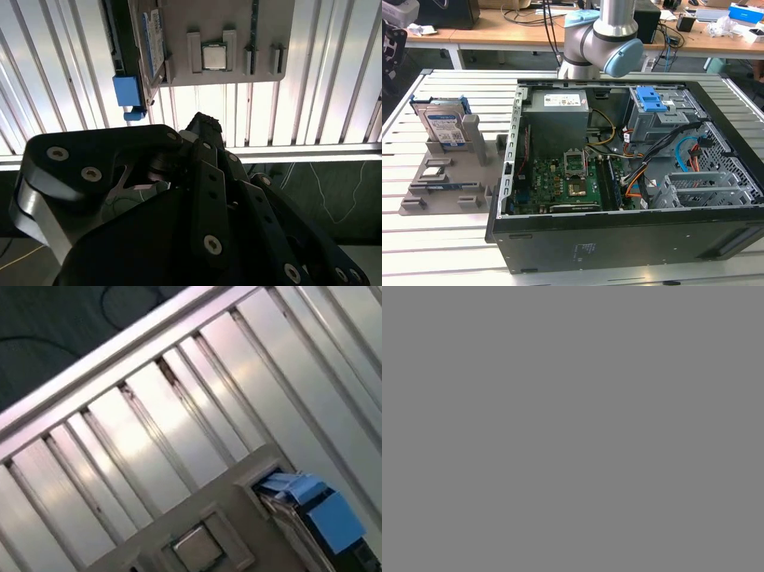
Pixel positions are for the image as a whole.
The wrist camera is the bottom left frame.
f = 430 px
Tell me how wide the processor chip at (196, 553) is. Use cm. around 3.1cm
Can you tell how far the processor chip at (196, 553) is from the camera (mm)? around 358mm
